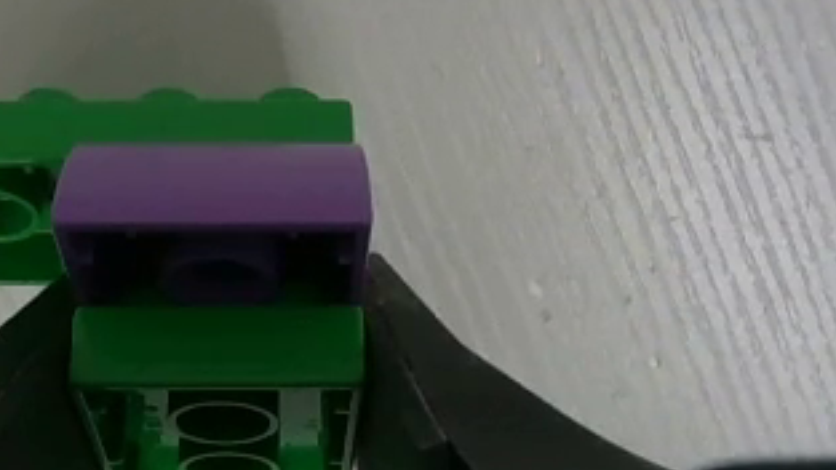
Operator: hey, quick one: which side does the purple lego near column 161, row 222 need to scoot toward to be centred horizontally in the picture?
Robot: right
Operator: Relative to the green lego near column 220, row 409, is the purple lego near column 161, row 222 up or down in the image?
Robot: up
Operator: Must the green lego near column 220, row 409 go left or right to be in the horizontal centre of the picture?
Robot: right
